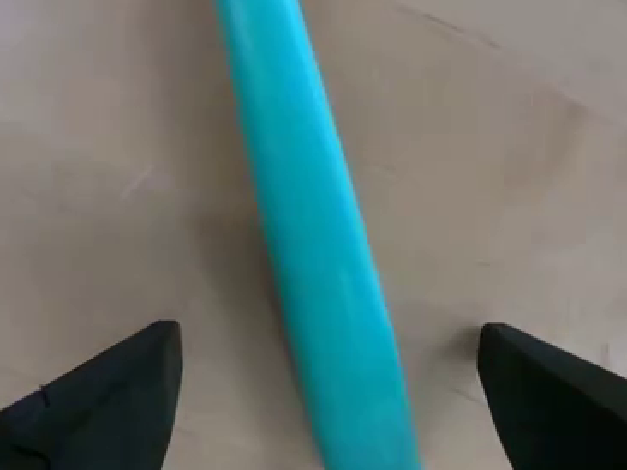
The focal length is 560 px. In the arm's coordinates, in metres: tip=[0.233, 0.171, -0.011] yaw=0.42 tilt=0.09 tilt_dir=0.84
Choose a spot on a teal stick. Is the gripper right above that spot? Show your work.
Teal stick: at (314, 270)
Where the gripper would land: (339, 351)
Gap right in the image ≈ -0.007 m
Gap up in the image ≈ 0.022 m
Image right, in the arm's axes = (cos(yaw), sin(yaw)) = (cos(0.42), sin(0.42)) = (0.913, 0.408)
Image up, in the arm's axes = (-sin(yaw), cos(yaw)) = (-0.408, 0.913)
Move = gap right * image right + gap up * image up = -0.007 * (0.913, 0.408) + 0.022 * (-0.408, 0.913) = (-0.015, 0.017) m
New position = tip + move = (0.233, 0.171) + (-0.015, 0.017) = (0.218, 0.188) m
Distance to move = sqrt((-0.015)^2 + 0.017^2) = 0.023 m
Lined up (within 0.02 m)? 0.023 >= 0.02, so no
